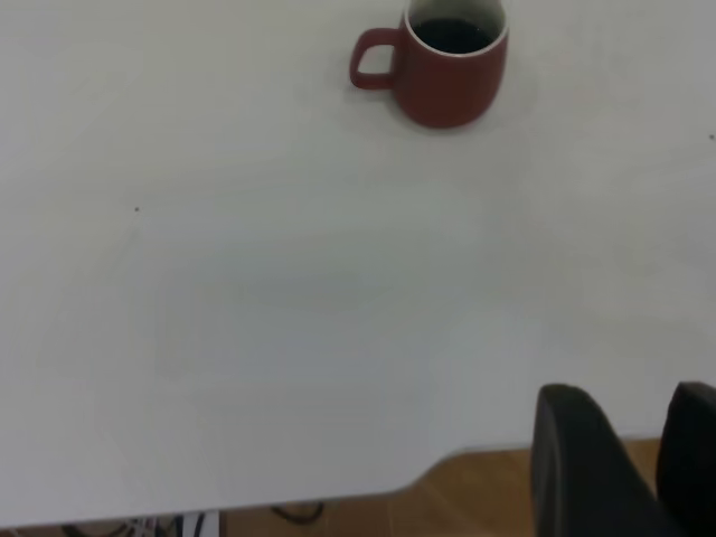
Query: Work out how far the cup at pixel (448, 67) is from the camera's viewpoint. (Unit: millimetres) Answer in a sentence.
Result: I'd say 504 mm.
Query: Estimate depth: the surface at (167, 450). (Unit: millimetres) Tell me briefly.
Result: 456 mm or so.
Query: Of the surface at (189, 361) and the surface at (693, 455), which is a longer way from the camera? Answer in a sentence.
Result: The surface at (189, 361) is the farther one.
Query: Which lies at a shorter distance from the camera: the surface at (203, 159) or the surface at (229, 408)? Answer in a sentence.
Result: The surface at (229, 408) sits closer.
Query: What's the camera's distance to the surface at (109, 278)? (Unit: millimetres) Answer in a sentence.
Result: The surface at (109, 278) sits about 506 mm away.
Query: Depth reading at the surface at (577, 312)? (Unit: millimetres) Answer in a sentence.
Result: The camera is 499 mm from the surface at (577, 312).
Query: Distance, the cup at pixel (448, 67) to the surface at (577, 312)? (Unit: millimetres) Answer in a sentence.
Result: It comes to 202 mm.
